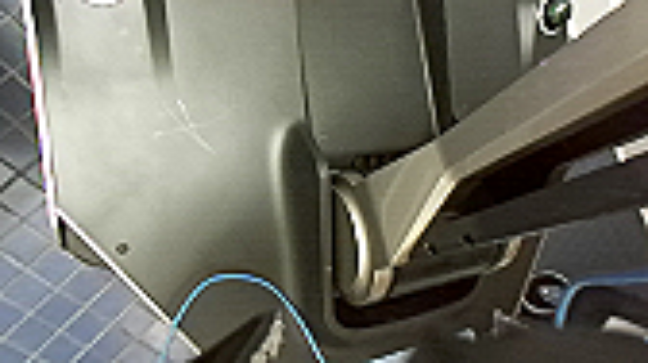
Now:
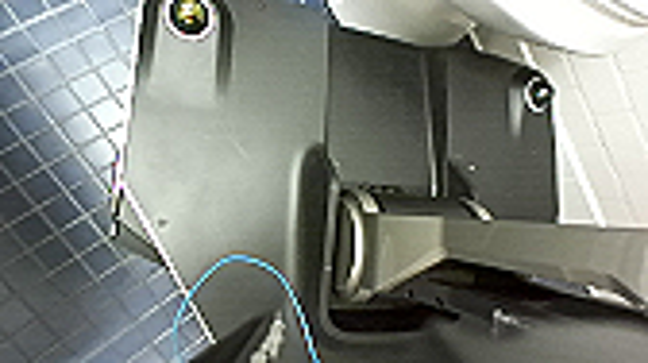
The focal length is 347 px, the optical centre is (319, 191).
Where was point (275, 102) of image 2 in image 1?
[236, 73]
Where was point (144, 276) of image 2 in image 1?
hidden
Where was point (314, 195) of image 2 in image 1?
[301, 186]
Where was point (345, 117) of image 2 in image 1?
[325, 76]
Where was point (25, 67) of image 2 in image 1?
out of view
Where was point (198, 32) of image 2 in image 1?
out of view
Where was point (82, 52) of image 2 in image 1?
out of view
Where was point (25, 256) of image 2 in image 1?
out of view
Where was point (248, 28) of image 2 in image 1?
out of view
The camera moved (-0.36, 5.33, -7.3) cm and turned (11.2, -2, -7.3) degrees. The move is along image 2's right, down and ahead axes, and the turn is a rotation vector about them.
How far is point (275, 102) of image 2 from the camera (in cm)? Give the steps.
In image 1: (236, 73)
Lens distortion: small
Without the rotation = (236, 73) rotated by (-11.2, 2, 7.3) degrees = (263, 137)
Disparity in y = 137 − 102 = 35 px
Pixels from centre = 137 − 191 = -54 px
Depth = (focal length × move down − pixels from centre × move ahead) / disparity = (347 × 5.33 − (-54) × (-7.3)) / 35 = (1849.51 − 394.2) / 35 = 1455.31 / 35 = 41.6 cm
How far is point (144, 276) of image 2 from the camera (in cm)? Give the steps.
In image 1: hidden, so can't triangulate
Estimated depth ≈ 63.9 cm
